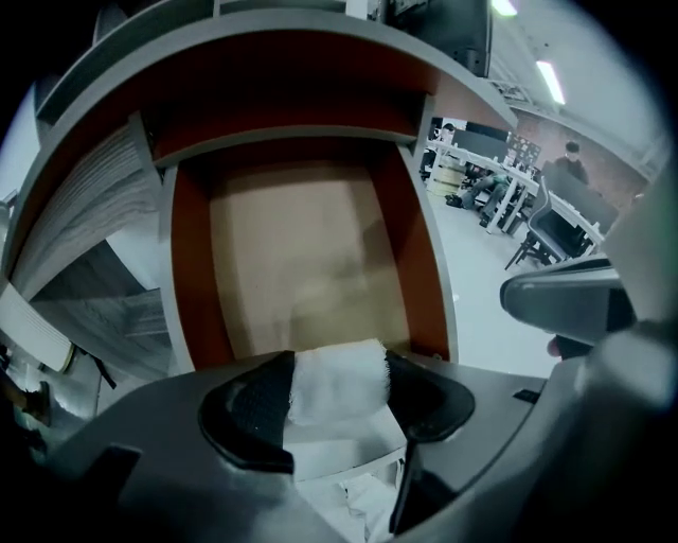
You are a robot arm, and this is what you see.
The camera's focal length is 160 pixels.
(1) Distance, the desk drawer near x=308, y=245 to point x=236, y=339? A rough figure will do. Write numbers in words.
Solution: Eleven centimetres.
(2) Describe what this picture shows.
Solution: A gripper holds a white cloth-like item at the front of an open, empty drawer with reddish-brown sides, with desks, chairs and people in an office-like room behind.
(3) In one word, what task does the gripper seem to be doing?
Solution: Wiping
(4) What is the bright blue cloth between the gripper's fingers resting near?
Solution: The cloth is white, not blue; it's near the open drawer.
(5) depth check: point x=469, y=228 beyond point x=236, y=339? (Y/N)
Solution: Y.
